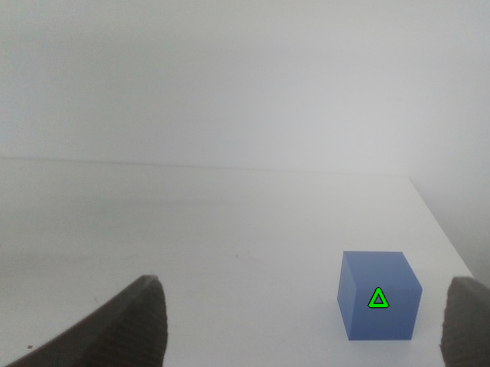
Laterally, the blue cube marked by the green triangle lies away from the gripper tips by 6.3cm to the right.
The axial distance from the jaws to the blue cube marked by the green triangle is 18.7cm.
